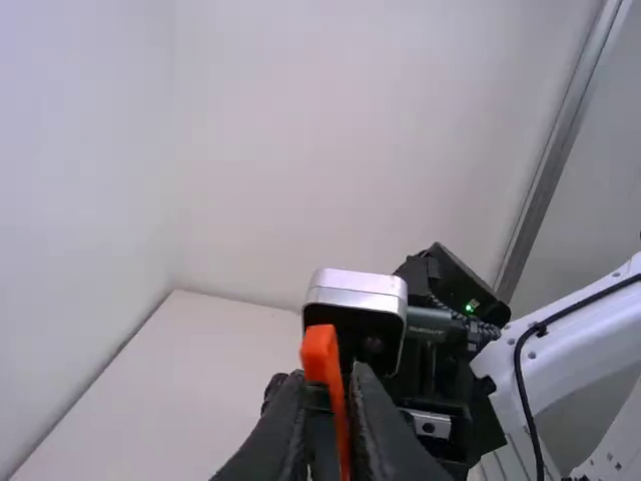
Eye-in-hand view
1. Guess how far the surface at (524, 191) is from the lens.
Close to 33.5 inches.
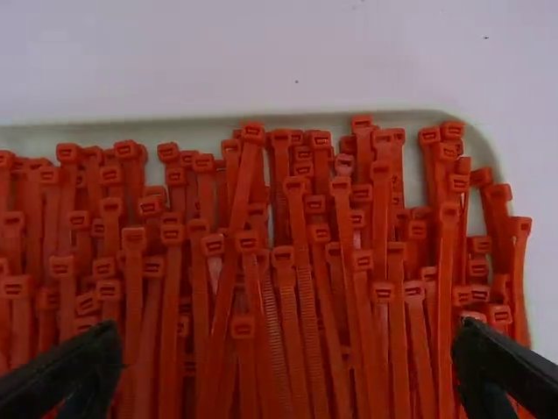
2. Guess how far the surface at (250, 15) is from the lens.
Close to 7.2 inches.
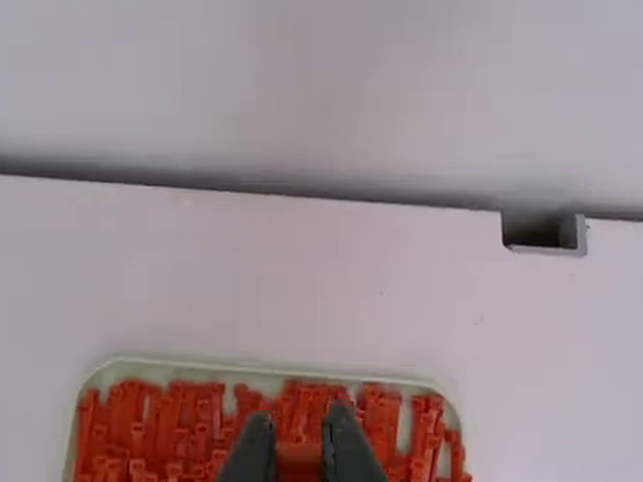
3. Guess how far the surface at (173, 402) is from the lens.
Close to 14.8 inches.
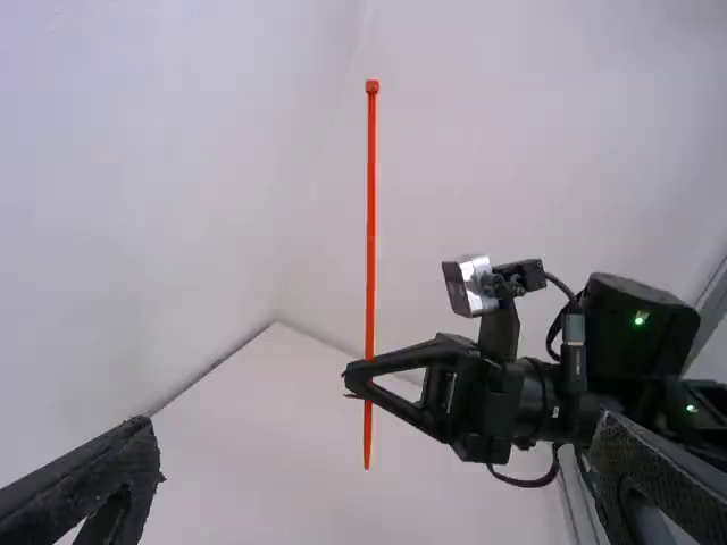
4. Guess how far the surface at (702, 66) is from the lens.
Close to 28.7 inches.
